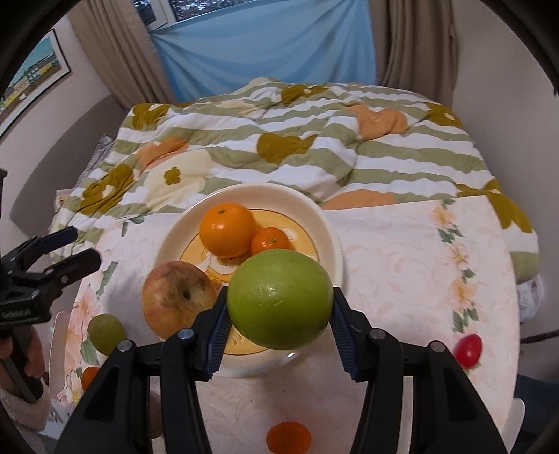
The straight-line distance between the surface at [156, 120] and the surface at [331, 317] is 1053mm.
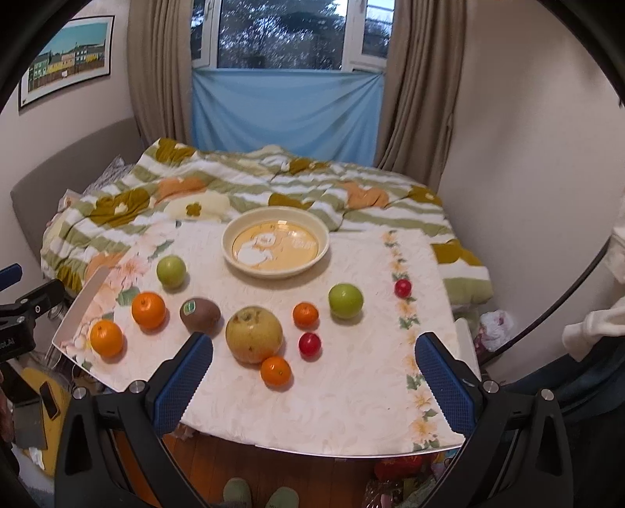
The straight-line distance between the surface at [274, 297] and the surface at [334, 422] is 209mm.
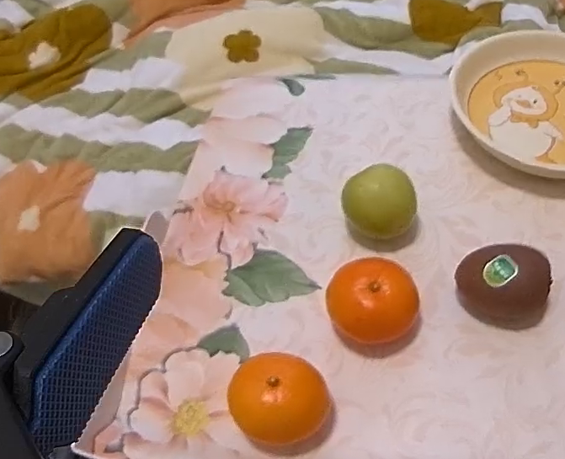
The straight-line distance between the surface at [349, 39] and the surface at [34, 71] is 625mm.
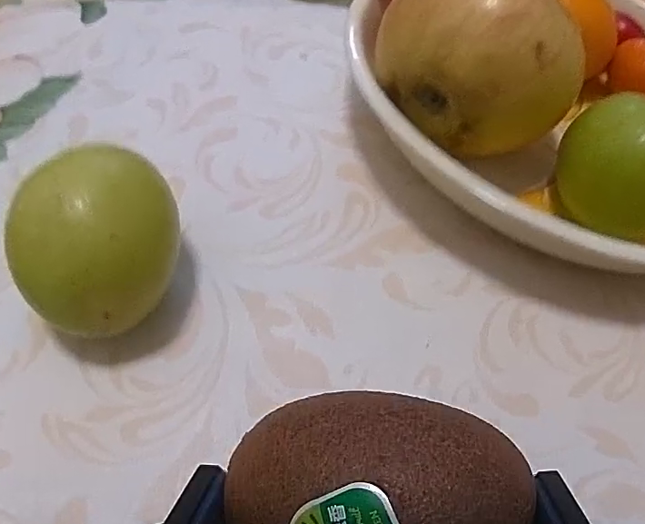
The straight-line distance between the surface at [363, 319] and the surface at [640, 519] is 107mm.
